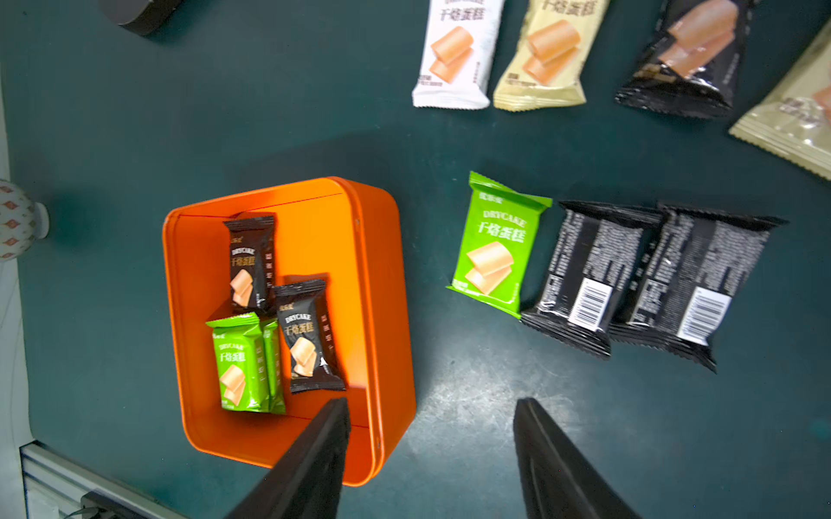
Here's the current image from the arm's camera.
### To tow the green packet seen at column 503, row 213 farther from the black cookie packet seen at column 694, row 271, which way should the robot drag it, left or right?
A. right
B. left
B

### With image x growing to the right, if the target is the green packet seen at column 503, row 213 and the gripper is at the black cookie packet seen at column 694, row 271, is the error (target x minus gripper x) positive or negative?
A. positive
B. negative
B

